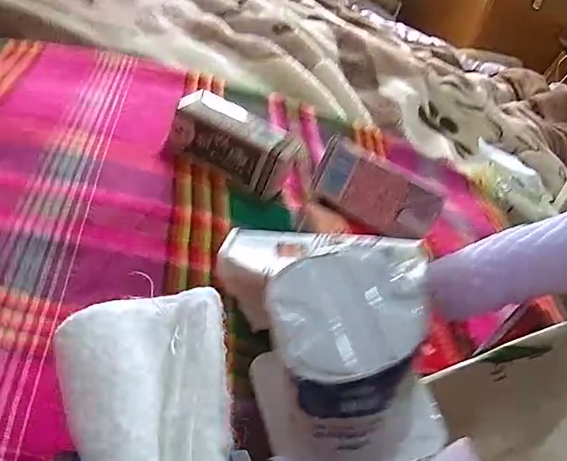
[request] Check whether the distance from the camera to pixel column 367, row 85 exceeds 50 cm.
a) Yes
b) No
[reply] a) Yes
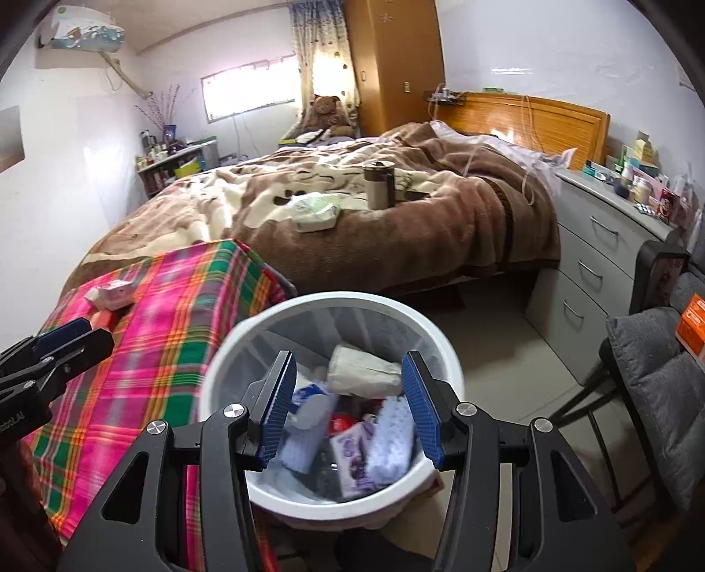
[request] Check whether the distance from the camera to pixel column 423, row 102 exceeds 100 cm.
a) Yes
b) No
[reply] a) Yes
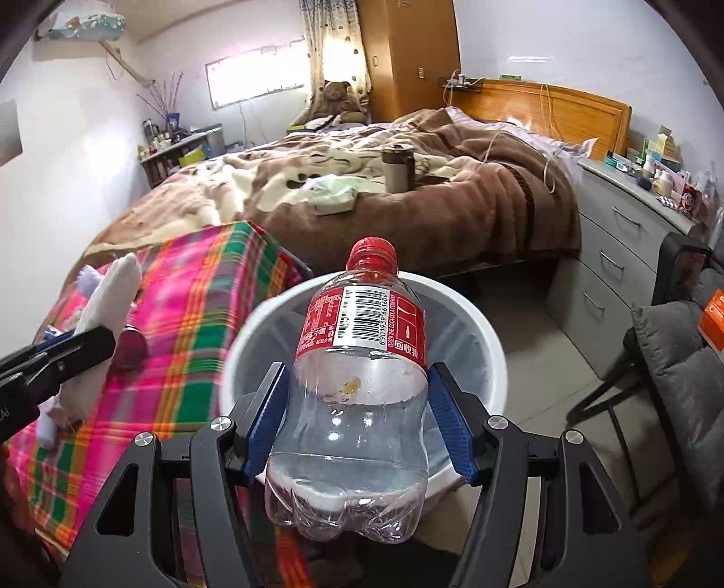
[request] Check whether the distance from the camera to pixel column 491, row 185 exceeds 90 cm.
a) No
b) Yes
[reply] a) No
